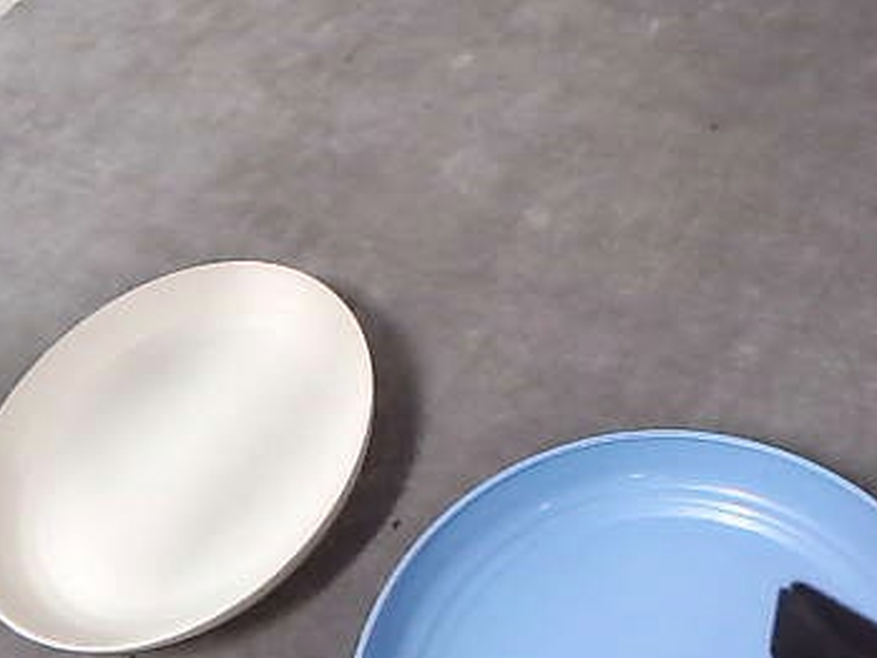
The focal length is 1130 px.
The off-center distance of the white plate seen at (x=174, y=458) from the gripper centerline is 8.3 cm to the left.
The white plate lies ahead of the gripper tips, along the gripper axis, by 36.0 cm.
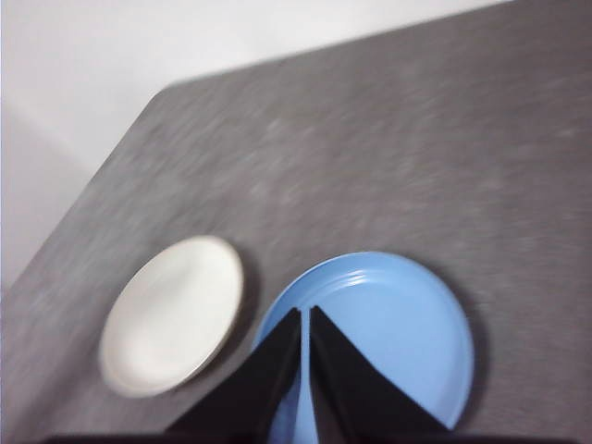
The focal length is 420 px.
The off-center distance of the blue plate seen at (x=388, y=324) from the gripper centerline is 7.8 cm to the right.
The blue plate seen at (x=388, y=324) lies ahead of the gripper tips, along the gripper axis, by 21.7 cm.
